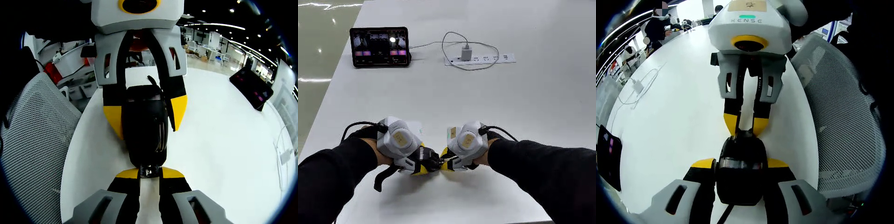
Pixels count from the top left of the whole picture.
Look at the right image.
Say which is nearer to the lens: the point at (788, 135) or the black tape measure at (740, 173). black tape measure at (740, 173)
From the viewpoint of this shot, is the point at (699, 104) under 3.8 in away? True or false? False.
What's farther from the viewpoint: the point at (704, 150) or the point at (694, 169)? point at (704, 150)
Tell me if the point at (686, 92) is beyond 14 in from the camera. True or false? False.
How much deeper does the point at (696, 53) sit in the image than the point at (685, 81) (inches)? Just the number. 4.2
